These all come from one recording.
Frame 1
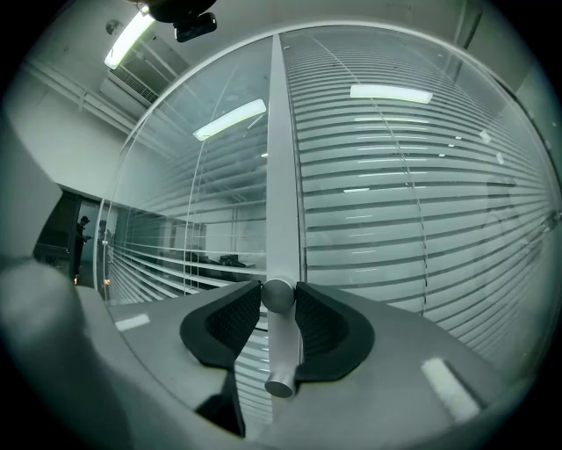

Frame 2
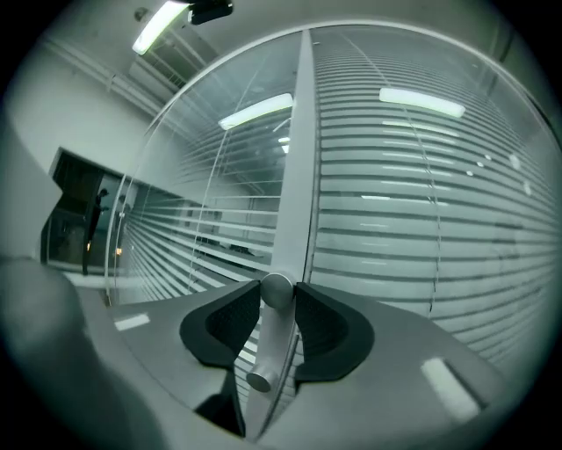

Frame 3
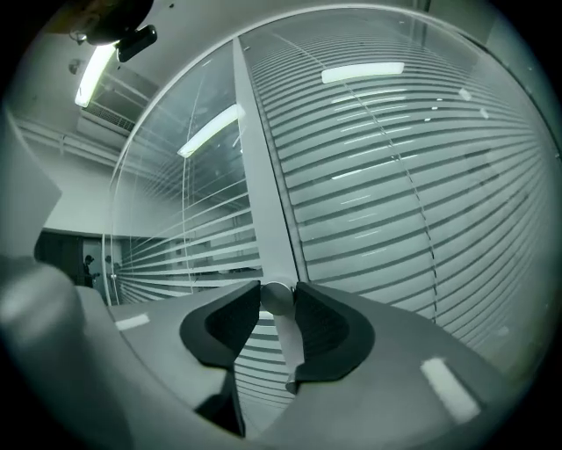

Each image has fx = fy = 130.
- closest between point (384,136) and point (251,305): point (251,305)
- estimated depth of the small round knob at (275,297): 116 mm
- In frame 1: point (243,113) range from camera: 233 mm
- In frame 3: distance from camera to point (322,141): 150 mm
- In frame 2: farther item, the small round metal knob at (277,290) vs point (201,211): point (201,211)
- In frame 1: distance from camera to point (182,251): 212 mm
